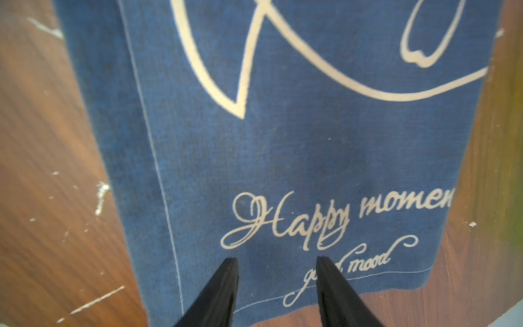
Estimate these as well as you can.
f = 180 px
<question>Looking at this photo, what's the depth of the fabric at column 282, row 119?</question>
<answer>The camera sees the fabric at a depth of 4 inches.</answer>
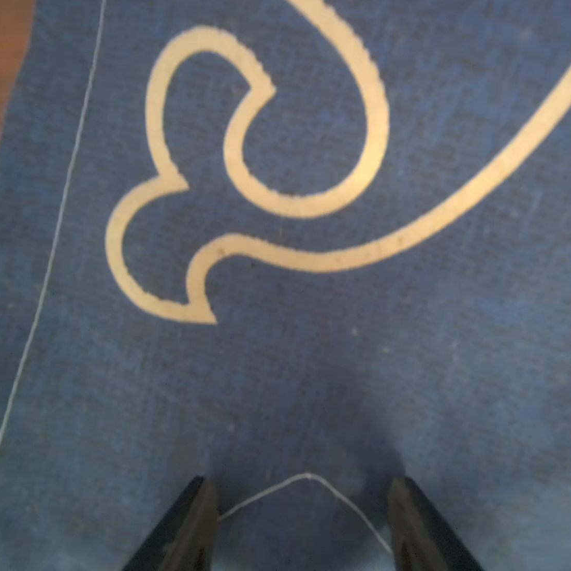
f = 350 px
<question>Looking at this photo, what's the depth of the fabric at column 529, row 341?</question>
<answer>The camera sees the fabric at column 529, row 341 at a depth of 3 inches.</answer>
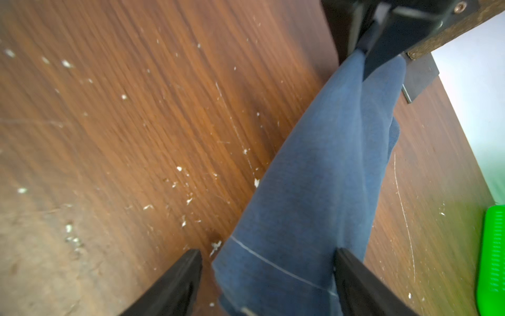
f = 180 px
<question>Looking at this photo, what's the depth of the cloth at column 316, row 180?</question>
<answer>The camera sees the cloth at a depth of 4 inches.</answer>
